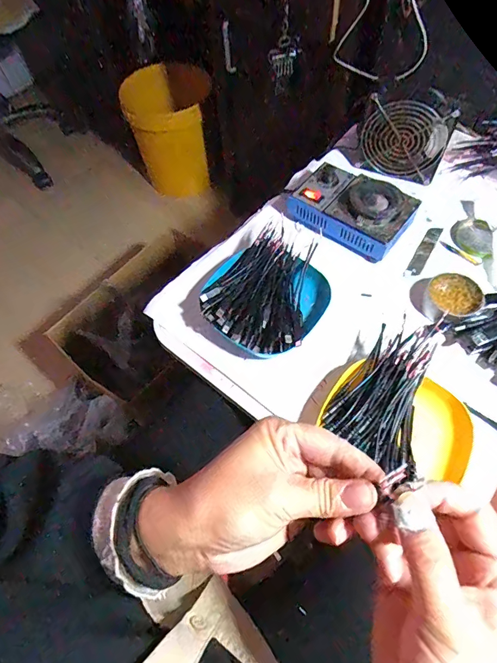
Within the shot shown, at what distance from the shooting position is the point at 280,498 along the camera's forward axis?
22.7 centimetres

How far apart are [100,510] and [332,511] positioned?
0.14 m

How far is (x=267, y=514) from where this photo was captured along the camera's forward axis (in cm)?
22.4

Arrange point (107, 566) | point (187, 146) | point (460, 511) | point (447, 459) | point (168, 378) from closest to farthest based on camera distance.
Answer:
point (460, 511) < point (107, 566) < point (447, 459) < point (168, 378) < point (187, 146)

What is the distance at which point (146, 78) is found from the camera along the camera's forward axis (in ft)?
3.50

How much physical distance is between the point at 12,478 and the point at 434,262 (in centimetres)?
51.8

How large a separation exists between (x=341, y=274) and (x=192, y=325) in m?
0.20

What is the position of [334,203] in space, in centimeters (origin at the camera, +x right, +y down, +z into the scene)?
(11.4, -17.0, 54.3)

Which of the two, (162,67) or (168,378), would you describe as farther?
(162,67)

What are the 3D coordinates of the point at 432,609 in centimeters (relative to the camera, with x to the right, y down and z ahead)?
(8.6, 12.9, 18.9)

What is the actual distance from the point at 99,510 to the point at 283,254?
1.159ft

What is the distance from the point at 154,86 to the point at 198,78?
123 millimetres

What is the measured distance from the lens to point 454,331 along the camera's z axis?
18.46 inches

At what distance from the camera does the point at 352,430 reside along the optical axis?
0.39 meters

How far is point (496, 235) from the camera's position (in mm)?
539

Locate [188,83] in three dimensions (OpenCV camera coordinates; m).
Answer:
(-0.160, -0.667, 1.097)

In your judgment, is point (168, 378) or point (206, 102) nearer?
point (168, 378)

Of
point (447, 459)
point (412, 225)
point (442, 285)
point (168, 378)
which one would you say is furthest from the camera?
point (168, 378)

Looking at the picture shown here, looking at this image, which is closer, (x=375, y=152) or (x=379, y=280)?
(x=379, y=280)

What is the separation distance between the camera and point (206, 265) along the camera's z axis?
0.54 metres

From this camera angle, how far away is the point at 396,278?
0.53 meters

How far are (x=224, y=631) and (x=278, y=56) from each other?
2.848ft

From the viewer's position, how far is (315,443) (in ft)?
0.80
